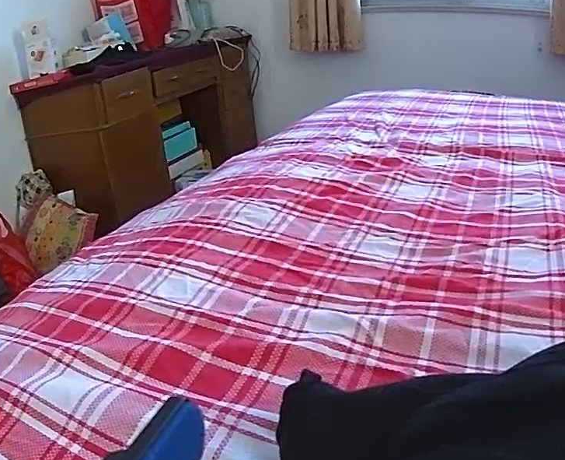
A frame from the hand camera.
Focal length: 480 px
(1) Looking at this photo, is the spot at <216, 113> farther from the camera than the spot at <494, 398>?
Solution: yes
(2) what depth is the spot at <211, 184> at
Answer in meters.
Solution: 0.746 metres
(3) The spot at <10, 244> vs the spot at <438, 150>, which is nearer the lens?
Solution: the spot at <438, 150>
